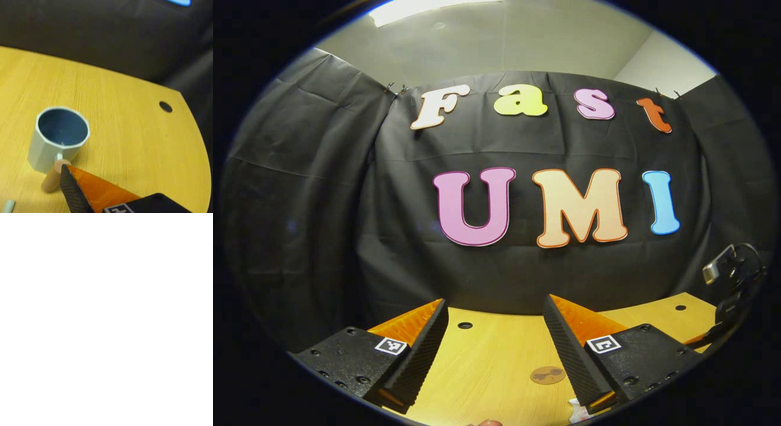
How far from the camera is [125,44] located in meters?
0.597

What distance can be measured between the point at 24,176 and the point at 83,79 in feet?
1.222

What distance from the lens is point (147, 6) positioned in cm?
50.7

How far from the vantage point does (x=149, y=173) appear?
0.353 meters

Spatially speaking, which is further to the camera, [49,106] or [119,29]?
[119,29]

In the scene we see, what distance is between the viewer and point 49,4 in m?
0.457

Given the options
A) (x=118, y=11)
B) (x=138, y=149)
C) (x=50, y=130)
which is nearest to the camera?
(x=50, y=130)

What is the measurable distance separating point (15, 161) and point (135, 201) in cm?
24.2

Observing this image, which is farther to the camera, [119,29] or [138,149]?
[119,29]

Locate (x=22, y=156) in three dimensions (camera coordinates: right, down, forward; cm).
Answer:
(-13.6, 10.2, 27.3)

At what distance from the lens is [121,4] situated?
1.617 ft

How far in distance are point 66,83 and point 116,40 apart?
0.254m

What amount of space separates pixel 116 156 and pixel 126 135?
7.2 cm

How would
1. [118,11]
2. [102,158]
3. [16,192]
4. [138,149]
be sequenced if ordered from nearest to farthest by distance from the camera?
[16,192]
[102,158]
[138,149]
[118,11]

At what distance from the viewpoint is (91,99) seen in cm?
46.9

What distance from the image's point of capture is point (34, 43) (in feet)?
1.787

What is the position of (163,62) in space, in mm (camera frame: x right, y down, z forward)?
(245, -178, 668)

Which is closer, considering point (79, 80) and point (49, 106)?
point (49, 106)

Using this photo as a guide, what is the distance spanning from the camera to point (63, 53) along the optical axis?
1.940 feet

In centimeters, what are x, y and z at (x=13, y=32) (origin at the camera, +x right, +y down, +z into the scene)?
(-29.8, -29.4, 49.8)

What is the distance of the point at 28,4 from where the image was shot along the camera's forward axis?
1.445 ft

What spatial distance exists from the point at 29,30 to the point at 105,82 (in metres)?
0.321

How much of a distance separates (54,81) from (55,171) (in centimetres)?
34.8
